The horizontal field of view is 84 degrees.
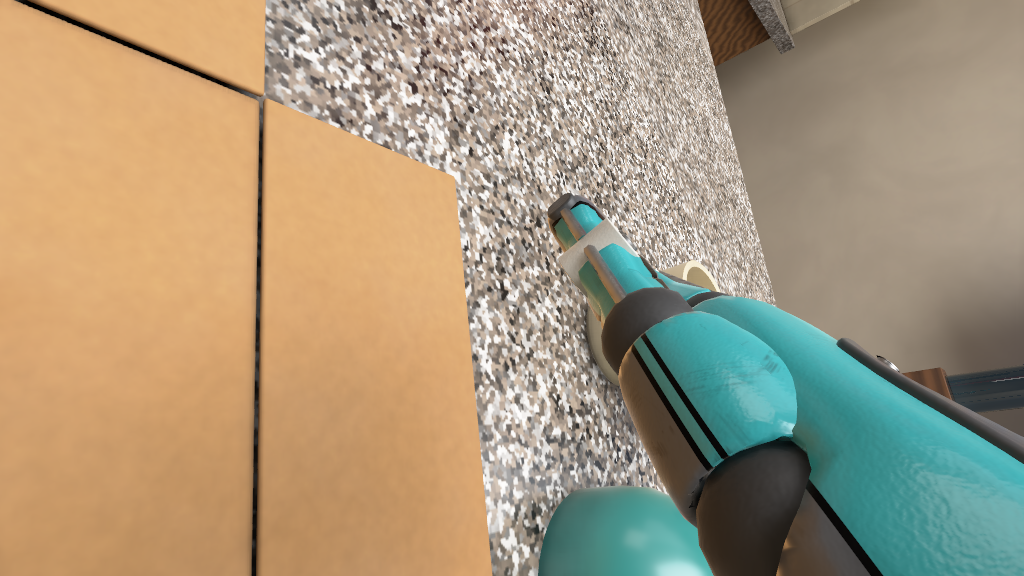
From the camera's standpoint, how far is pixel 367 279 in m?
0.23

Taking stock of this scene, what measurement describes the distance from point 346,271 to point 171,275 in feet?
0.20

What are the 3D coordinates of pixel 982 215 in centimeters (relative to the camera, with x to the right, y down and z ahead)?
(161.5, -24.9, 194.5)

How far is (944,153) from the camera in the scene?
6.697 feet

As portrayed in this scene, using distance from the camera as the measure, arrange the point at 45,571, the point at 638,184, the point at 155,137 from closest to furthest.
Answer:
the point at 45,571 < the point at 155,137 < the point at 638,184

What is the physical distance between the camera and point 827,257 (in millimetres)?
2235

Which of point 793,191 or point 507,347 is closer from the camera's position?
point 507,347

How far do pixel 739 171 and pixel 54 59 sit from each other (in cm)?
80.1

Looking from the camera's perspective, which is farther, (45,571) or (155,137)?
(155,137)

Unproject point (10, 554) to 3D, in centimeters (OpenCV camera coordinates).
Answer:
(-11.4, 6.1, 12.9)

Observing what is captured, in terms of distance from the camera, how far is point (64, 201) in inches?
6.16

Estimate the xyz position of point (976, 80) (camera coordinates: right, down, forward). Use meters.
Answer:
(1.651, -0.737, 2.014)

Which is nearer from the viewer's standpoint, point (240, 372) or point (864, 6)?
point (240, 372)

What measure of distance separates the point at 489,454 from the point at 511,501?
0.03 meters

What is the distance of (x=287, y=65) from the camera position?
23.9 centimetres

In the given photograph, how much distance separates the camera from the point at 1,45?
0.509 feet

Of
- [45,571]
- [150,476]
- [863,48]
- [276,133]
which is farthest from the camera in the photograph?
[863,48]

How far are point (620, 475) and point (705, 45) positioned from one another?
2.453 ft

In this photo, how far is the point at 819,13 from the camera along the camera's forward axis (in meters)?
1.98

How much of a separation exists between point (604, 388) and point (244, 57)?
26.7 cm

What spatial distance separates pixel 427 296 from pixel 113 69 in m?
0.13

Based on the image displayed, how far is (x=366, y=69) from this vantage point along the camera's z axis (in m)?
0.28

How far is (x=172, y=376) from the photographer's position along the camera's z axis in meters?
0.17
